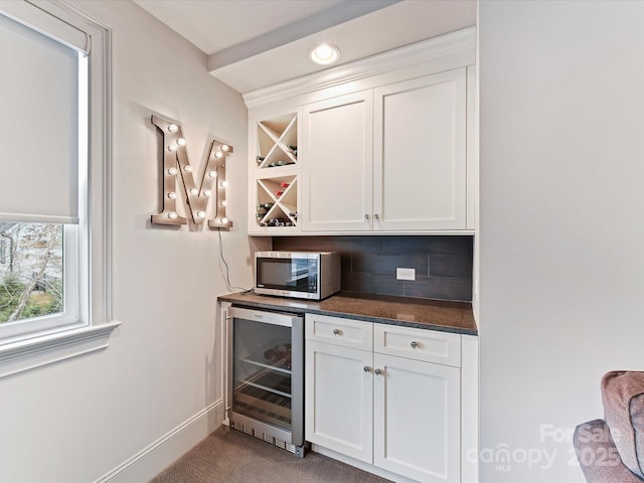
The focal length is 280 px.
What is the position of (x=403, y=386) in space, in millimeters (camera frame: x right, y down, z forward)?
(420, 754, 1464)

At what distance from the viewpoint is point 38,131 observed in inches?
46.9

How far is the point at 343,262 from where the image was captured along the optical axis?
7.42 ft

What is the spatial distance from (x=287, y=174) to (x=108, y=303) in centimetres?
133

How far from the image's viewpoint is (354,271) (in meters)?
2.22

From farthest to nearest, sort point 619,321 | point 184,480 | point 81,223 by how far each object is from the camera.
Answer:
point 184,480 → point 81,223 → point 619,321

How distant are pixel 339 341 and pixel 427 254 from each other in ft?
2.91

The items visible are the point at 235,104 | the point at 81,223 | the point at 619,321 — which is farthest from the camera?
the point at 235,104

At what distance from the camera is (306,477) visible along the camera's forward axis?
1569mm

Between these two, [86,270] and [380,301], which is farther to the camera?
[380,301]

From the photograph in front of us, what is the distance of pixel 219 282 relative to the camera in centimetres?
201

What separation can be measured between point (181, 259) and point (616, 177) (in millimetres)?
2075

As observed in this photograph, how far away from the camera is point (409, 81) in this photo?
1689 millimetres

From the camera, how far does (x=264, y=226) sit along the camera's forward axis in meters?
2.21

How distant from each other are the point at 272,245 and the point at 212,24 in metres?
1.59

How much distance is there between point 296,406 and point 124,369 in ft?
3.16

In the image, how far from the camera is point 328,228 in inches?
77.0

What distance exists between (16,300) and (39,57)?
40.2 inches

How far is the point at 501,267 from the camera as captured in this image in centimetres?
114

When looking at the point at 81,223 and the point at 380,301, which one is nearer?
the point at 81,223

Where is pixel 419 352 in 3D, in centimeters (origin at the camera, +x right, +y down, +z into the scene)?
(49, 56, 142)

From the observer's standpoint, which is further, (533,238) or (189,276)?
(189,276)

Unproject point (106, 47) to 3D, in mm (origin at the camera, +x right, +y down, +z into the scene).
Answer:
(-1049, -941, 1371)
